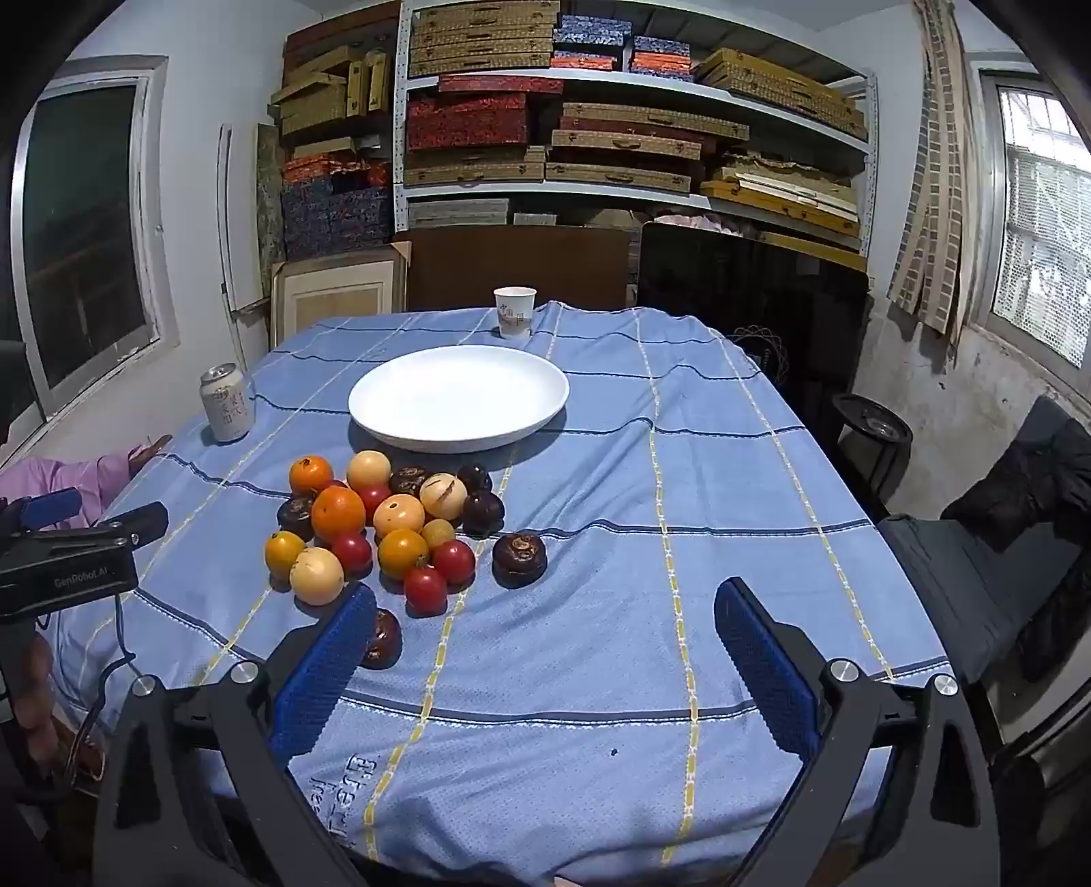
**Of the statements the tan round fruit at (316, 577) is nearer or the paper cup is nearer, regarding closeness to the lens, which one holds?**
The tan round fruit is nearer.

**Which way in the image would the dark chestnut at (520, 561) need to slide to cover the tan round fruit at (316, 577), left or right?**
Left.

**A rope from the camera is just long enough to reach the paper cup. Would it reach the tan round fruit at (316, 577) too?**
Yes.

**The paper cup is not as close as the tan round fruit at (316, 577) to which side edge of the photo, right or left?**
Left.

